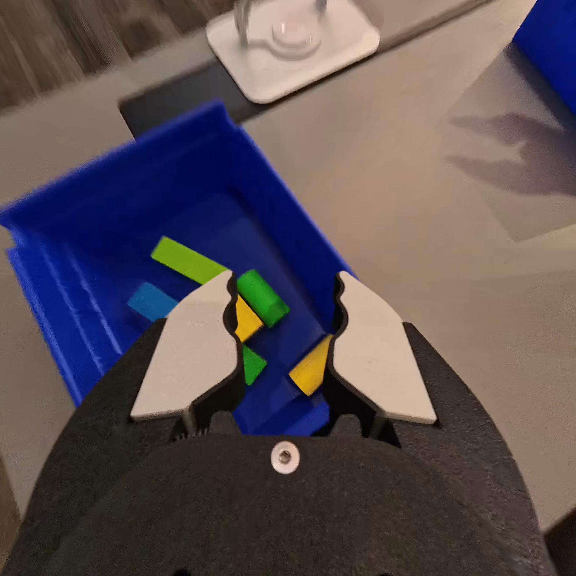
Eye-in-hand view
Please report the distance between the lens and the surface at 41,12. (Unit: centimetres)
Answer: About 134.9 centimetres
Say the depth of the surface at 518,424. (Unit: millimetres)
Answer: About 259 millimetres
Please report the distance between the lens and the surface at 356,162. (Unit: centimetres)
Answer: About 32.2 centimetres
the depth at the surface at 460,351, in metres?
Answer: About 0.274 metres
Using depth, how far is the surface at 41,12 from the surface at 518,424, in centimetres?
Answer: About 258.1 centimetres
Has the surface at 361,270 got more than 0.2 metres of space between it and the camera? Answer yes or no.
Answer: Yes
